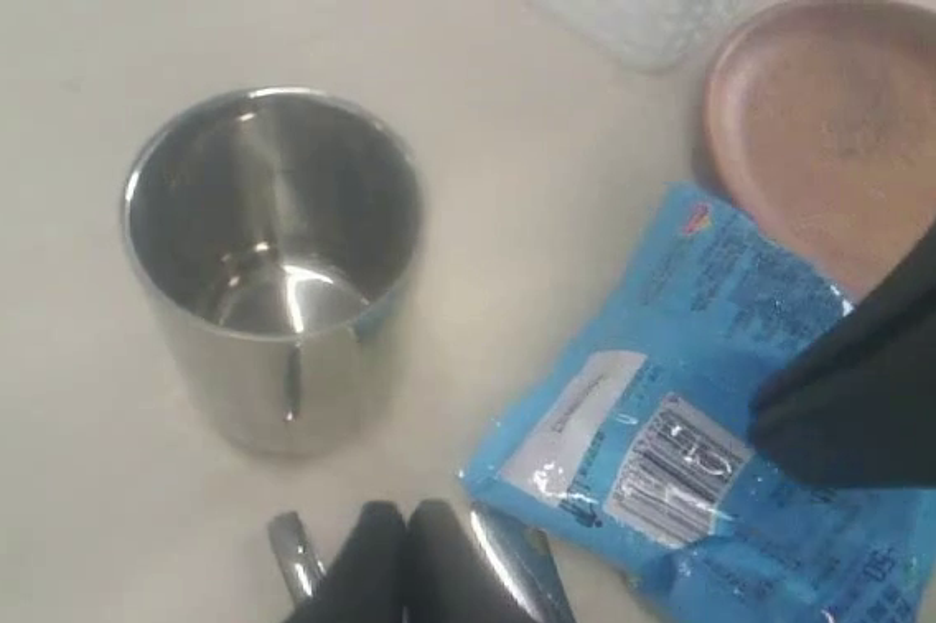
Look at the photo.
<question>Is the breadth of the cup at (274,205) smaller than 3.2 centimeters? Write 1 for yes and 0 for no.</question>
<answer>0</answer>
